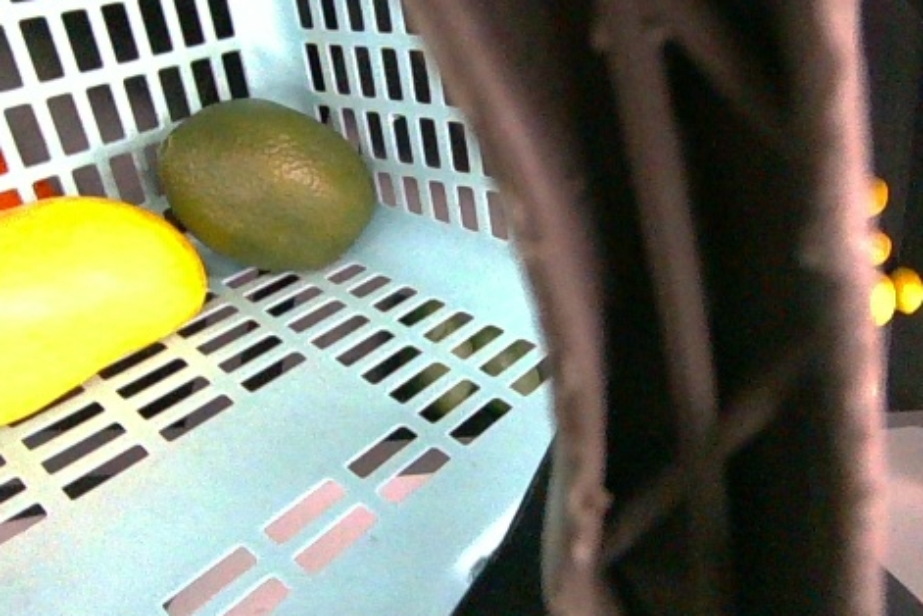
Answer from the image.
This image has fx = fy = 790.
To tow the avocado over to the mango, which way should the robot drag it, left or right?
1) right
2) left
-> 2
Measuring each object's horizontal distance from the right edge of the image, which is closer, the mango or the avocado?
1) the mango
2) the avocado
-> 2
In a top-to-bottom list of what's in the photo, would the avocado be placed ahead of the mango?
1) yes
2) no
-> 1
